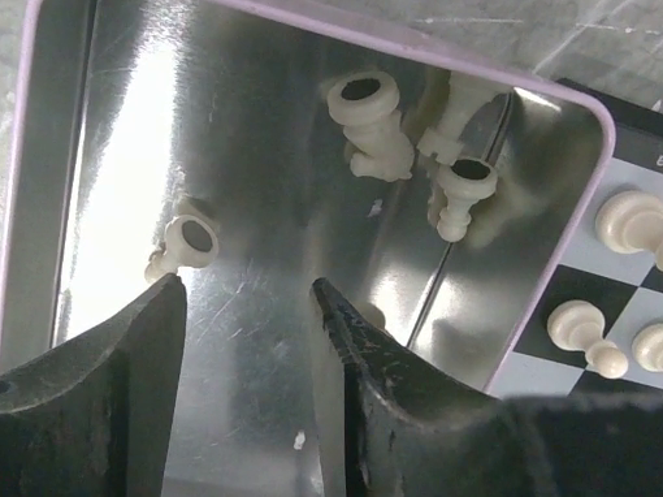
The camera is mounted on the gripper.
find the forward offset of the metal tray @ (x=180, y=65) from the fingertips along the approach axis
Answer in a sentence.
The approach-axis offset between the TCP and the metal tray is 1.7 inches.
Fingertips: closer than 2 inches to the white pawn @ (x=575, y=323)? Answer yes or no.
No.
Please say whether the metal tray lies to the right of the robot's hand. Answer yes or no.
No.
